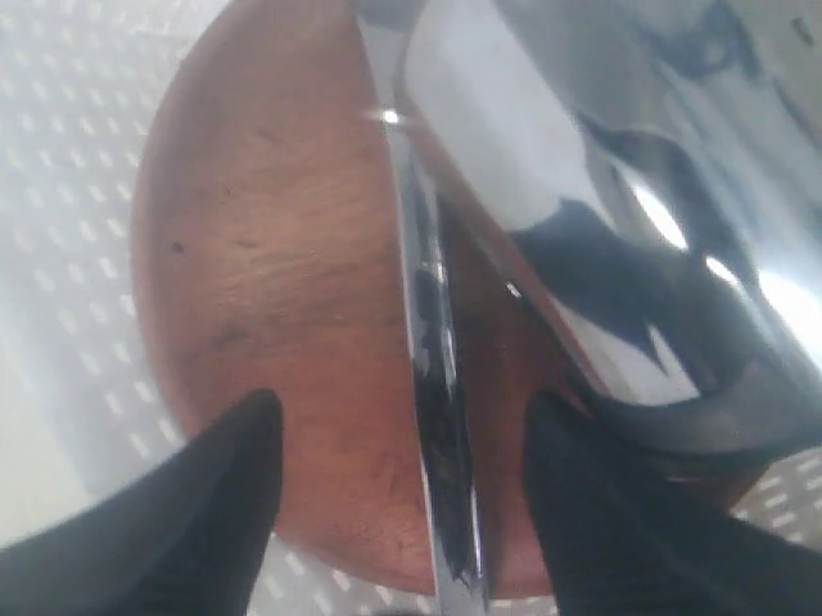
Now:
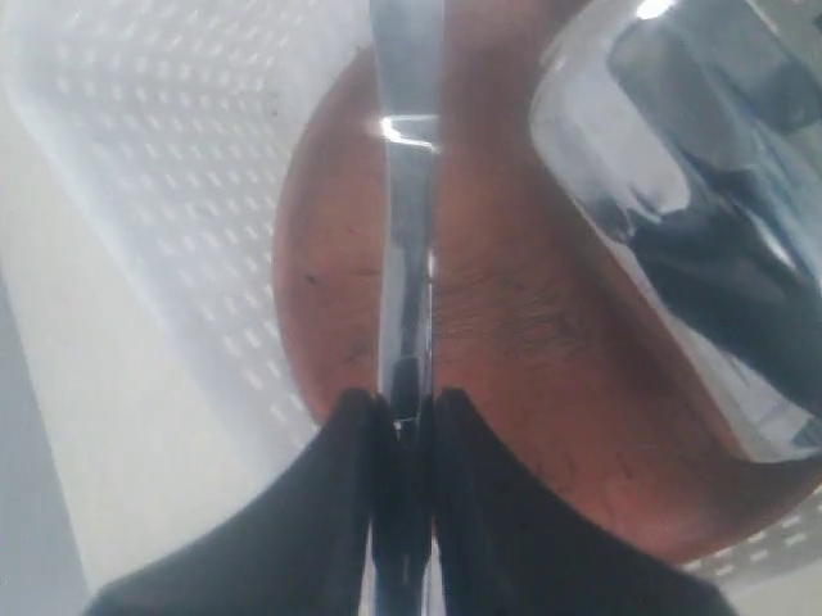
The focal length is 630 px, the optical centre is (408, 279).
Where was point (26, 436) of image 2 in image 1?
out of view
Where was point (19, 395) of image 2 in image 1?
out of view
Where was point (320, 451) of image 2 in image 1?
on the gripper
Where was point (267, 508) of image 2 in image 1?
on the gripper
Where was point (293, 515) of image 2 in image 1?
on the gripper
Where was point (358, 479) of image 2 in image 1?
on the gripper
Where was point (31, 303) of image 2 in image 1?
out of view
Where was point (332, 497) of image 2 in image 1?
on the gripper
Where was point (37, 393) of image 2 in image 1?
out of view
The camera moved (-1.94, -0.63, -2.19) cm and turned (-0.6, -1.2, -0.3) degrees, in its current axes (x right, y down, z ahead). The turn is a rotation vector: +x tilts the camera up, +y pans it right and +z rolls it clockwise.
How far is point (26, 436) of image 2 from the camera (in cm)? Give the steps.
In image 1: out of view, so can't triangulate
Estimated depth ≈ 33.1 cm
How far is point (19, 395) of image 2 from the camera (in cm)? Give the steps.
In image 1: out of view, so can't triangulate
Estimated depth ≈ 32.9 cm
